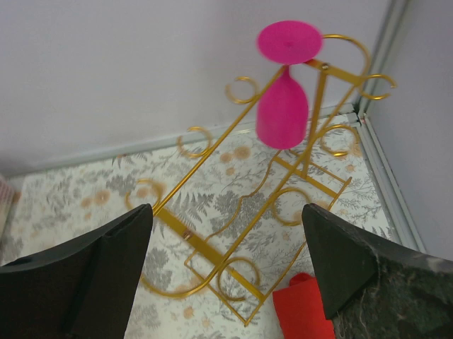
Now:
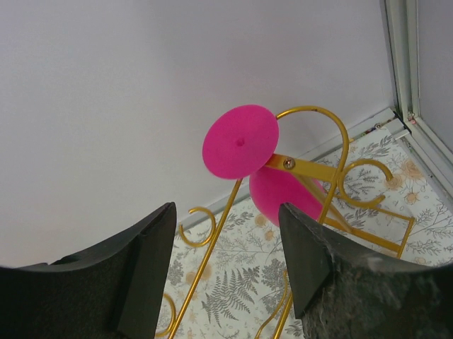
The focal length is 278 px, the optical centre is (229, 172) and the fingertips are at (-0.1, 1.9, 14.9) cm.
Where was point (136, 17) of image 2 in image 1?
out of view
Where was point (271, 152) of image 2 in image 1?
[311, 56]
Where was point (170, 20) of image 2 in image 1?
out of view
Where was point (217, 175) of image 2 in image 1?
[270, 59]
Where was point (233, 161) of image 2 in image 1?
[281, 54]
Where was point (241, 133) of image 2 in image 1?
[290, 38]
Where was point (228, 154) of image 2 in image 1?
[278, 49]
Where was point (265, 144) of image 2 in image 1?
[309, 49]
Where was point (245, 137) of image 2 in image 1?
[294, 42]
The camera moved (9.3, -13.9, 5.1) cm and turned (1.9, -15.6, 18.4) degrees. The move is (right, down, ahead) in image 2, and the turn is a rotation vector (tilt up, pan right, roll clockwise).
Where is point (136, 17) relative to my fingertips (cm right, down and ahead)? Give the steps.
Same point in image 1: out of view, so can't triangulate
Depth ≈ 30.4 cm
Right of the camera ≈ -10.3 cm
Down from the camera ≈ -17.3 cm
Offset = (right, down, depth) - fingertips = (-10.3, -17.3, 30.4) - (-0.1, 1.9, 14.9) = (-10.2, -19.2, 15.5) cm
Between the fingers? no
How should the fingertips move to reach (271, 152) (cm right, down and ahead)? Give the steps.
Same point in image 1: (311, 56)
Lens distortion: small
Corrected for the turn = (311, 56) rotated by (-1.9, 15.6, -18.4) degrees = (353, 21)
Shift in y = 21 - 152 = -131 px
Pixels from centre = 21 - 172 = -151 px
Depth = (focal length × move down - pixels from centre × move ahead) / shift = (278 × (-13.9) - (-151) × 5.1) / (-131) = (-3864.2 - (-770.1)) / (-131) = -3094.1 / (-131) = 23.6 cm
Right of the camera = (x - centre x) × depth / focal length = (271 - 229) × 23.6 / 278 = 3.6 cm
Down from the camera = (y - centre y) × depth / focal length = (152 - 172) × 23.6 / 278 = -1.7 cm
Offset = (right, down, depth) - fingertips = (3.6, -1.7, 23.6) - (-0.1, 1.9, 14.9) = (3.7, -3.6, 8.7) cm
Between the fingers? no
